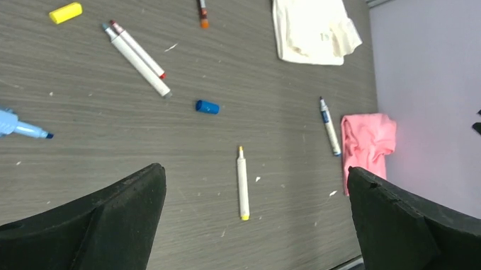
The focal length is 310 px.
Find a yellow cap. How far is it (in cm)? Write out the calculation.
Location: (69, 11)
Edges: (51, 19), (81, 6)
Span in the image = √((81 − 51)² + (19 − 6)²) = 33 px
True span ≈ 3.3 cm
Distance from the camera = focal length × true span / span in the image = 310 × 3.3 / 33 = 31.0 cm
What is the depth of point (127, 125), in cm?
35.8
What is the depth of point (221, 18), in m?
0.485
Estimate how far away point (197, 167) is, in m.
0.422
